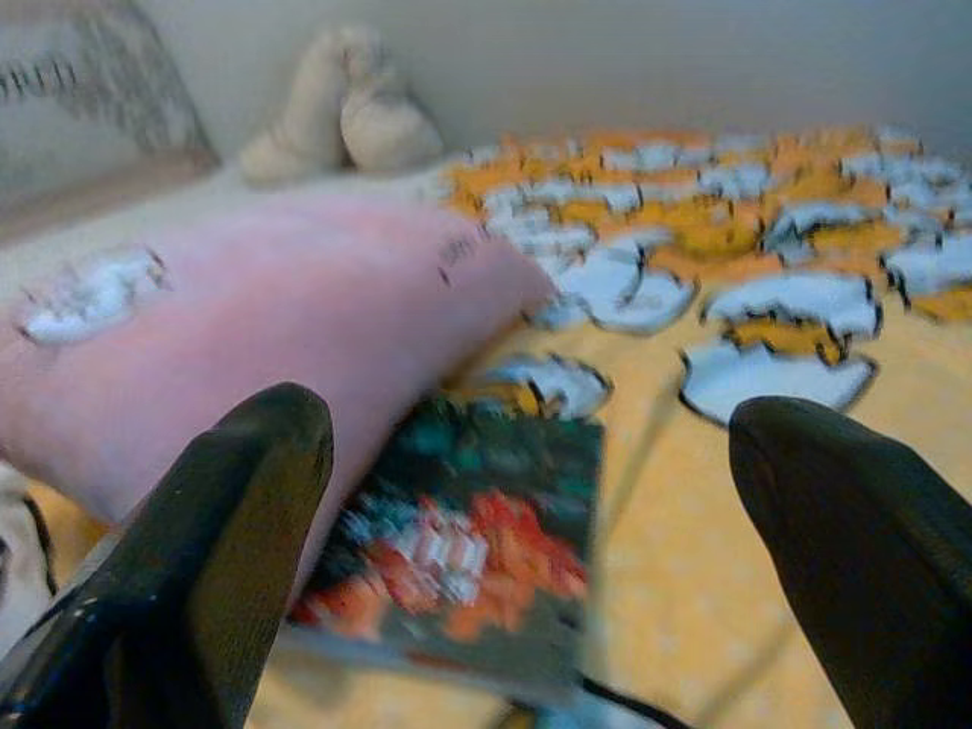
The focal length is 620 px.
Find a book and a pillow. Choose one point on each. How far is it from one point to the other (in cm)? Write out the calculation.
Book: at (450, 576), depth: about 29.6 cm
Pillow: at (356, 299), depth: about 35.2 cm
Offset in the image plane: about 14.9 cm
Depth offset = 35.2 - 29.6 = 5.6 cm
Total distance = sqrt(offset in the image plane^2 + depth offset^2) = sqrt(14.9^2 + 5.6^2) = 15.9 cm
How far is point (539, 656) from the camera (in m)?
0.262
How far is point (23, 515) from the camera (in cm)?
39.1
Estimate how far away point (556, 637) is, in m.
0.269
